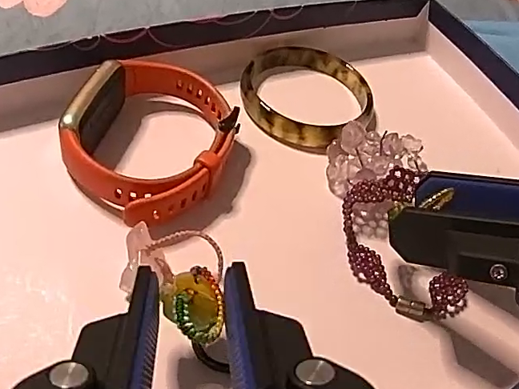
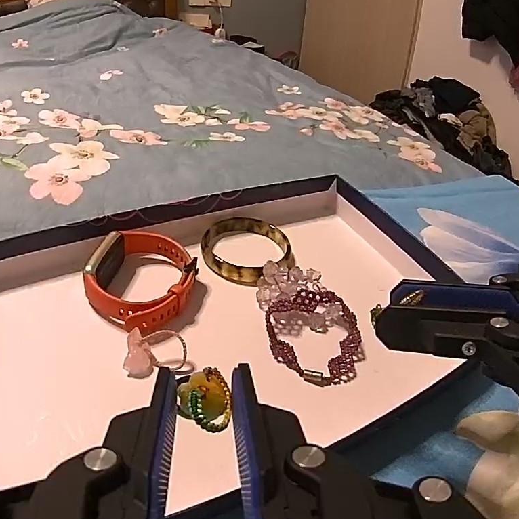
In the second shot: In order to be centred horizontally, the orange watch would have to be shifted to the right.
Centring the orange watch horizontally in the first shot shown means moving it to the right.
